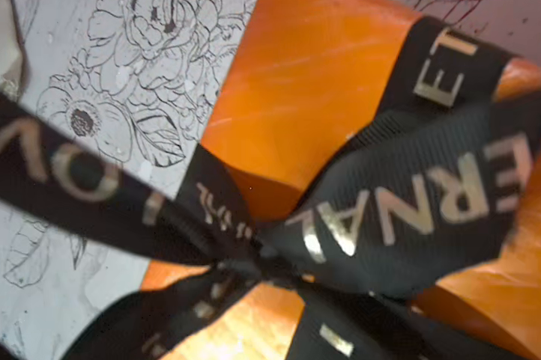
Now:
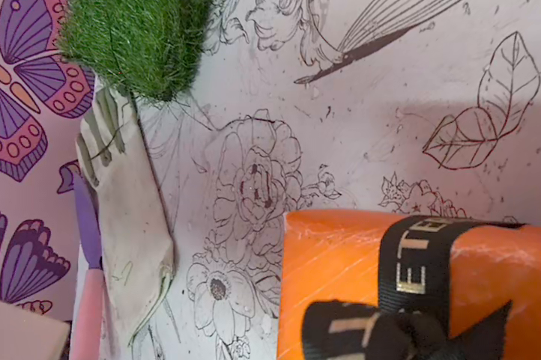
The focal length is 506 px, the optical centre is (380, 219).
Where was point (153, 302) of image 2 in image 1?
out of view
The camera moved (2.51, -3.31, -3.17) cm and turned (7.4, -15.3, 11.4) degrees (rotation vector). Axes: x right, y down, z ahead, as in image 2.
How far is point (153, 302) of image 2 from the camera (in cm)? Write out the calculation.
Same point in image 1: out of view, so can't triangulate
Depth ≈ 45.0 cm
